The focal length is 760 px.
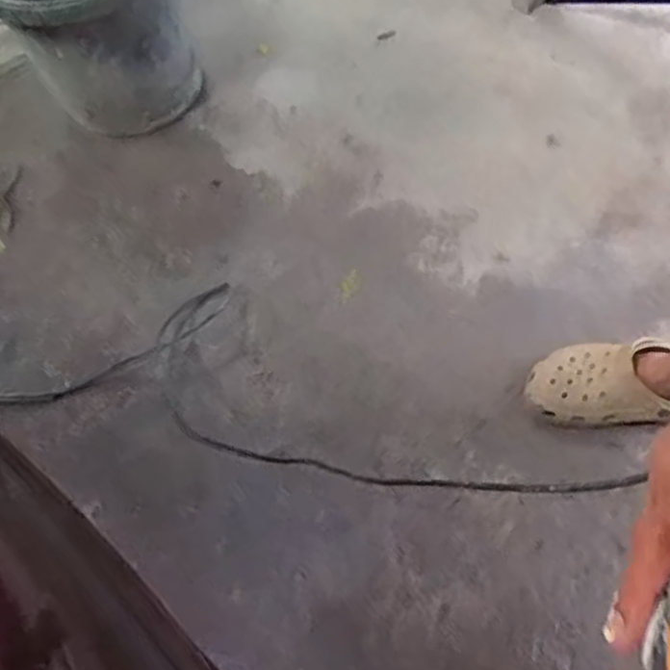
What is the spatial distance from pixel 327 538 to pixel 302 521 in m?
0.041

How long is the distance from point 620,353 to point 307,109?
2.187ft

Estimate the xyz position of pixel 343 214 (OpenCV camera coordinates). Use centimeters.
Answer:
(1.4, -19.3, 120.8)

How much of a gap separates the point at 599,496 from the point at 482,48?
0.828 meters

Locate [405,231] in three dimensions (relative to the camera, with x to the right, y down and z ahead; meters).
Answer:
(0.111, -0.161, 1.172)

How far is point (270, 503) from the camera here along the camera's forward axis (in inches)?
39.72

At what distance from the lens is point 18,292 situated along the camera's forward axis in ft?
3.859

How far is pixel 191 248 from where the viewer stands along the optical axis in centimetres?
117.5

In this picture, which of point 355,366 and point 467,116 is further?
point 467,116

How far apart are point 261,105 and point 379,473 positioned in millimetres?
686

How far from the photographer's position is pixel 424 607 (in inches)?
36.30

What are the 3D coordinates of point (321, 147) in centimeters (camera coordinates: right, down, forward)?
(-2.3, -31.2, 125.9)

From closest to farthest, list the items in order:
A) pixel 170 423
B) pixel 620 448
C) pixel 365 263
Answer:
pixel 620 448 → pixel 170 423 → pixel 365 263

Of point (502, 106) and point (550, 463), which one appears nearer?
point (550, 463)

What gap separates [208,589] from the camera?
961 mm

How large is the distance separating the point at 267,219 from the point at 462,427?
1.493 ft

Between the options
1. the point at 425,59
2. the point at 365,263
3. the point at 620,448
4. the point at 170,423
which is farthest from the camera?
the point at 425,59

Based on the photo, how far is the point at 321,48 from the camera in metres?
1.358

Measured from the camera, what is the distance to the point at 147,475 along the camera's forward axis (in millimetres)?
1030

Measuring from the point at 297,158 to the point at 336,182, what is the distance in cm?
7.8

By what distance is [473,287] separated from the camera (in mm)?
1123

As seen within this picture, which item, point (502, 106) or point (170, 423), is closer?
point (170, 423)

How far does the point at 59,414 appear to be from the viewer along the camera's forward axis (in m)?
1.066
